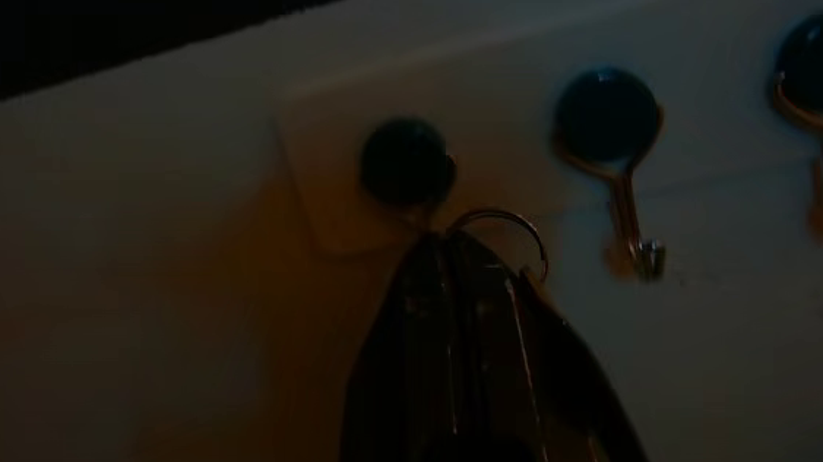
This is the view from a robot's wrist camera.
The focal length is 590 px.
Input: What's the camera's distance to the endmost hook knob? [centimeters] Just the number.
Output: 13.6
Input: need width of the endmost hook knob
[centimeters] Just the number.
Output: 2.1
